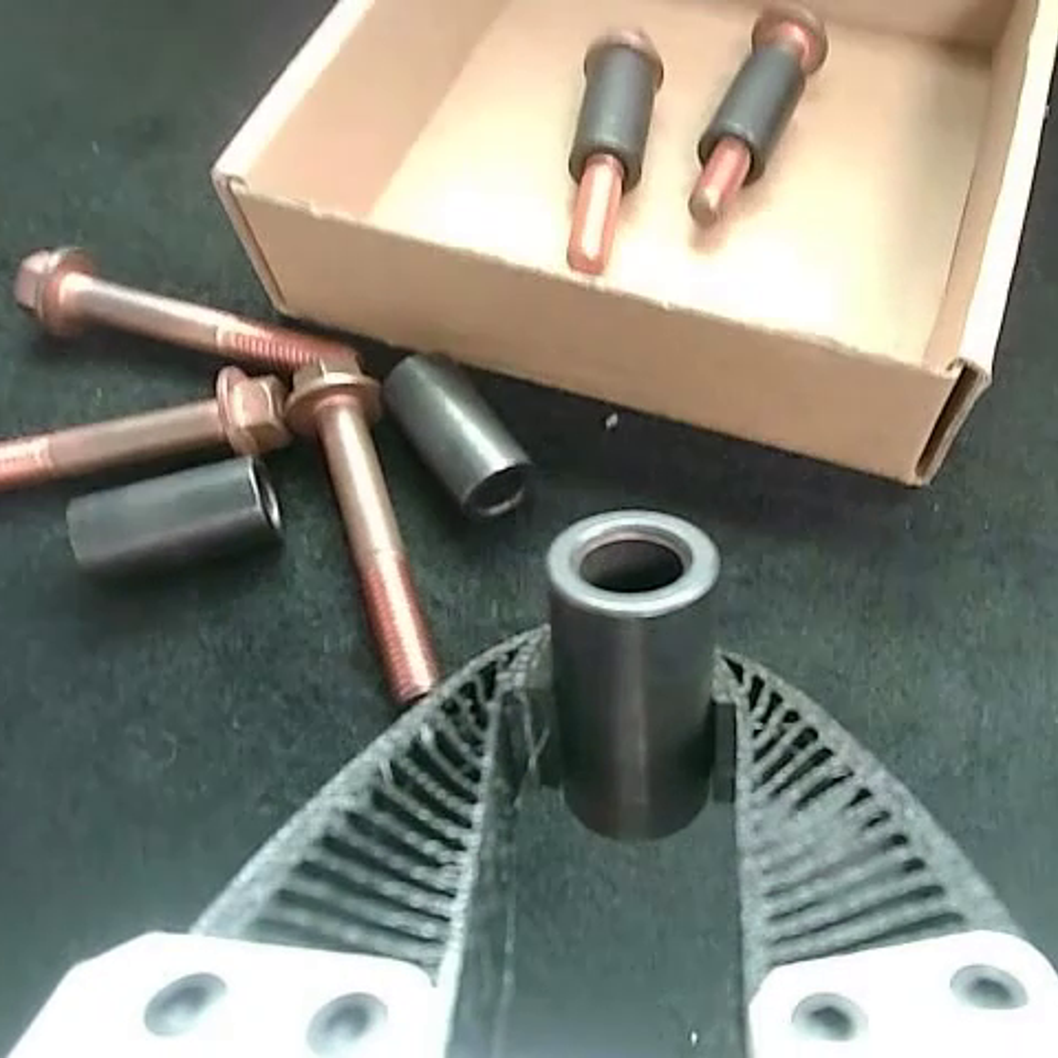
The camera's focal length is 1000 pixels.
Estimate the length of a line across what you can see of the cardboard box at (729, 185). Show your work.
Actual size ≈ 15.5 cm
Endpoints: (273, 87), (1016, 248)
Size in pixels = √((1016 - 273)² + (248 - 87)²) = 760 px
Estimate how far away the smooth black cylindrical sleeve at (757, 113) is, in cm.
25.0
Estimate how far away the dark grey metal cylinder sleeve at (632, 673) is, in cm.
12.3
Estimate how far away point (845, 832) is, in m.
0.095
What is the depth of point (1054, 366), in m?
0.236
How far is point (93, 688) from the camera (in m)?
0.198
